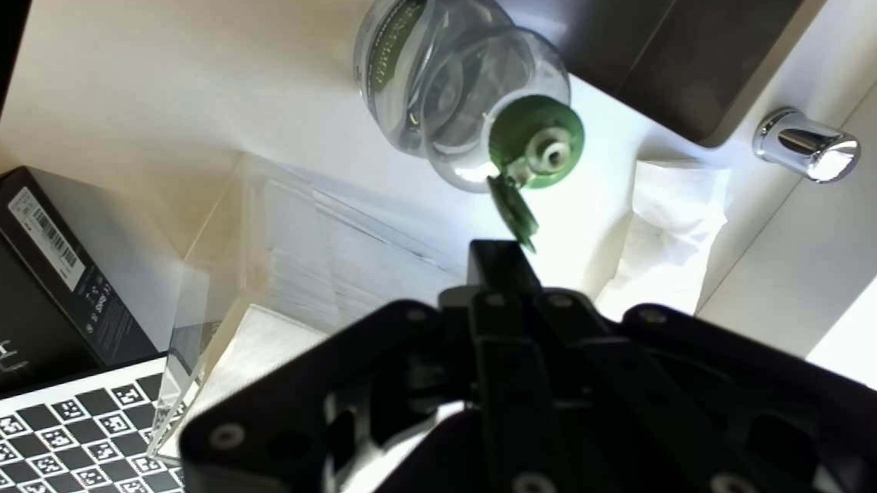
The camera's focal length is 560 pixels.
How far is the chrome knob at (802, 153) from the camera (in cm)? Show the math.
Actual size ~ 4.1 cm
Edge pixels: (795, 172), (816, 122)
Size in the image = sqrt((816 - 795)**2 + (172 - 122)**2) = 54 px
Depth = focal length * actual size / size in the image = 560 * 4.1 / 54 = 42.5 cm
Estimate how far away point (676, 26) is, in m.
0.575
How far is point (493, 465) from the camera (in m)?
0.072
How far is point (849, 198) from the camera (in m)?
0.466
